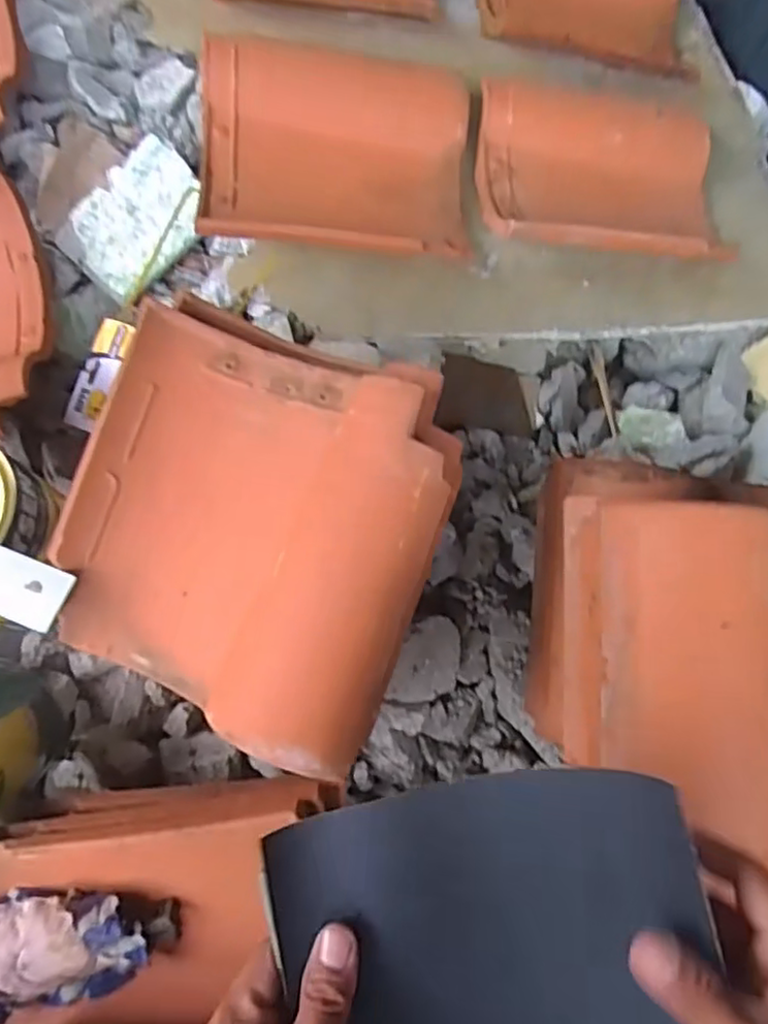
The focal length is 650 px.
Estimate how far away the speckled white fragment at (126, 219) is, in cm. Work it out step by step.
Edge pixels: (190, 168), (85, 274)
Real span: about 19.6 cm
Span in pixels = sqrt((190 - 85)^2 + (274 - 168)^2) = 149 px
Depth = focal length * real span / span in pixels = 650 * 19.6 / 149 = 85.5 cm
